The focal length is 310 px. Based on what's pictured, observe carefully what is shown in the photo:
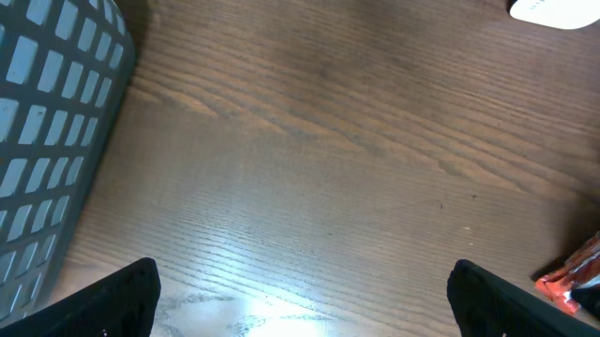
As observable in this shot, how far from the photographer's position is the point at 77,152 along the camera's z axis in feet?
0.845

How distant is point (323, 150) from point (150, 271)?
9.62 inches

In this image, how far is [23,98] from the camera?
18.1cm

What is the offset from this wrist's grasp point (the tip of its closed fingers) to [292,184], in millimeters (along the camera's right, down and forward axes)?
(-10, -17, 229)

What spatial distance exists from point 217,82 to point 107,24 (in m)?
0.107

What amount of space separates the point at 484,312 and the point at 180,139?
1.003 feet

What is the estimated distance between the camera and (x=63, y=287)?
0.315 meters

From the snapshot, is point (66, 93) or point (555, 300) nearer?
point (66, 93)

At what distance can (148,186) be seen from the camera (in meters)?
0.318

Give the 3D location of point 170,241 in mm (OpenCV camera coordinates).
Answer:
(-139, 77, 320)

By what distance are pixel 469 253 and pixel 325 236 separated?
160mm

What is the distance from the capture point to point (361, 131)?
327mm

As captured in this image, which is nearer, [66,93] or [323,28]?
[66,93]

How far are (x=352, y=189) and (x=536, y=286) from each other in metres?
0.234

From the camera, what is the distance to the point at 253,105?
32.2 centimetres

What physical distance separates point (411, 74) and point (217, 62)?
208mm

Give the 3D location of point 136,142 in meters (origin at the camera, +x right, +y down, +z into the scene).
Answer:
(-0.174, -0.028, 0.317)

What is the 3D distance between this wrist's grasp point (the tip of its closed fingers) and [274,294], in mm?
252

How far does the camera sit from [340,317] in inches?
12.92

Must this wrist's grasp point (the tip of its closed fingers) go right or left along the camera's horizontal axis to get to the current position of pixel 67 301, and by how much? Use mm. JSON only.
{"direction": "left", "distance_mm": 52}

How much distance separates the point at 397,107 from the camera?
32.8 centimetres

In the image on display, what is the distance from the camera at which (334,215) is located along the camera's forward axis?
32.7 centimetres

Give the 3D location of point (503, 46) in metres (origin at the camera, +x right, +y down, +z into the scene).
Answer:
(0.222, -0.136, 0.332)

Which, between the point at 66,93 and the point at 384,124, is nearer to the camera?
the point at 66,93

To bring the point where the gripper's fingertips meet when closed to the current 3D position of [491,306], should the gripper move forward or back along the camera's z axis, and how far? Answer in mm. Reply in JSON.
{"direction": "back", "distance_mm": 21}
